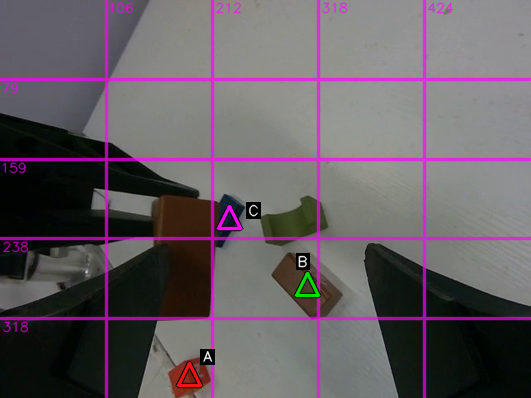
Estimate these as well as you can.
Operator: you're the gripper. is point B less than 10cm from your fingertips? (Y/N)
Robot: N
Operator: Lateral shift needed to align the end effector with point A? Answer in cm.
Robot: The left/right displacement of point A relative to the tool tip is 8.9cm to the left.
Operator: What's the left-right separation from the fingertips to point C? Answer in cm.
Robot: In the left-right direction, point C is displaced from the claw by 4.9cm to the left.
